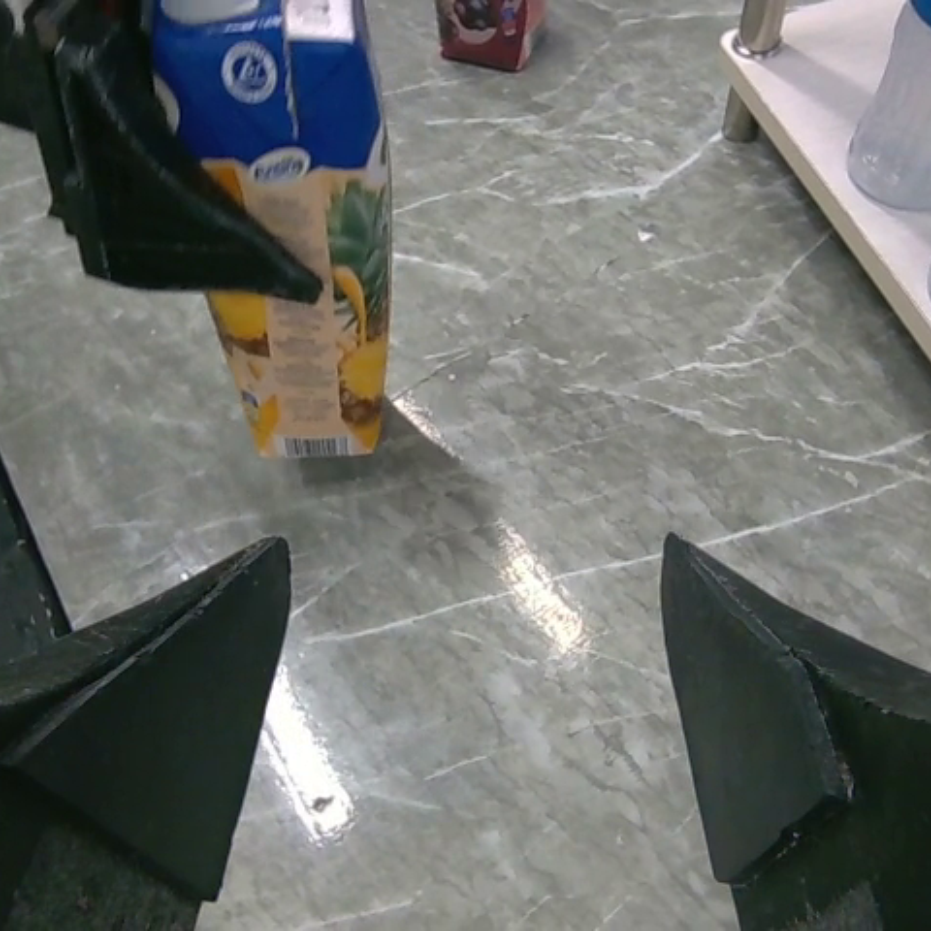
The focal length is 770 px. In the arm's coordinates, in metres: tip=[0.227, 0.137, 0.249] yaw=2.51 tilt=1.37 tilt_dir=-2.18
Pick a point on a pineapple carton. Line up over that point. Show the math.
Pineapple carton: at (270, 86)
Going straight down, the gripper lands at: (545, 742)
Offset right in the picture ≈ -0.068 m
Offset up in the picture ≈ 0.163 m
Picture right, in the arm's axes = (cos(yaw), sin(yaw)) = (cos(2.51), sin(2.51)) = (-0.807, 0.590)
Picture up, in the arm's axes = (-sin(yaw), cos(yaw)) = (-0.590, -0.807)
Move = offset right × picture right + offset up × picture up = -0.068 × (-0.807, 0.590) + 0.163 × (-0.590, -0.807) = (-0.041, -0.172) m
Target = tip + move = (0.227, 0.137) + (-0.041, -0.172) = (0.186, -0.035) m
Distance to move = √((-0.041)² + (-0.172)²) = 0.177 m
Already lined up (within 0.02 m)? 0.177 ≥ 0.02, so no
